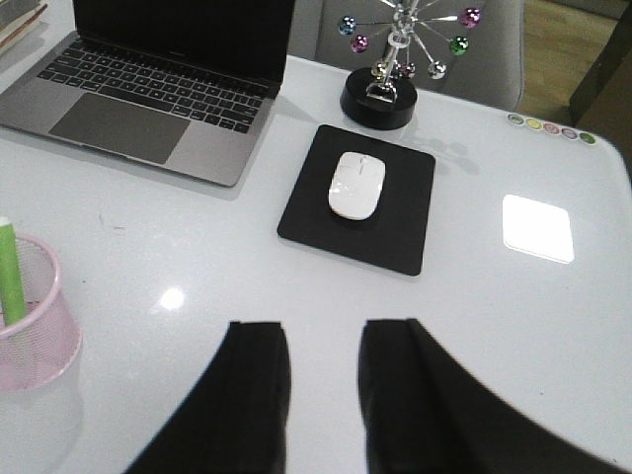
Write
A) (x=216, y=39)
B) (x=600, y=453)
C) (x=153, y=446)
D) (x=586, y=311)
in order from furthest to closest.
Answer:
(x=216, y=39)
(x=586, y=311)
(x=600, y=453)
(x=153, y=446)

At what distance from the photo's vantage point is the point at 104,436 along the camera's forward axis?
1.233 ft

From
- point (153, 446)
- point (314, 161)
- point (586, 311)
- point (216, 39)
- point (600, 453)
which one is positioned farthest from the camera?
point (216, 39)

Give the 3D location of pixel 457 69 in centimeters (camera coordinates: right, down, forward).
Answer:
(24.7, -26.6, 83.3)

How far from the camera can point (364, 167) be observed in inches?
22.81

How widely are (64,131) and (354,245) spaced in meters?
0.354

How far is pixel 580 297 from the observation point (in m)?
0.539

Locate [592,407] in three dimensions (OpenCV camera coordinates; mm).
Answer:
(261, 170, 459)

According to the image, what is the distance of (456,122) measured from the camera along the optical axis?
70.8 cm

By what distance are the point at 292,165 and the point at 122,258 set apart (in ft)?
0.748

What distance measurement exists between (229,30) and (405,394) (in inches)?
25.24

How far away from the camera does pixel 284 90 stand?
692mm

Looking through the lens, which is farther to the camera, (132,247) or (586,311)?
(586,311)

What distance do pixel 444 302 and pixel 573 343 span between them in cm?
13.5

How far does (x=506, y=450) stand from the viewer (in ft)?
0.220

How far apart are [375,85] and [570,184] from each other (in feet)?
0.966

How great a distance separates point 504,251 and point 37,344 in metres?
0.474

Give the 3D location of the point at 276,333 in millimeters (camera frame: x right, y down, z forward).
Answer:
(-8, 23, 104)

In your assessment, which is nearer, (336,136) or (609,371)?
(609,371)

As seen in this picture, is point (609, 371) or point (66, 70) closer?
point (609, 371)

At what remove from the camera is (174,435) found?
2.92 inches

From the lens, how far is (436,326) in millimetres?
487

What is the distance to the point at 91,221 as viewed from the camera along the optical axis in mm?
498
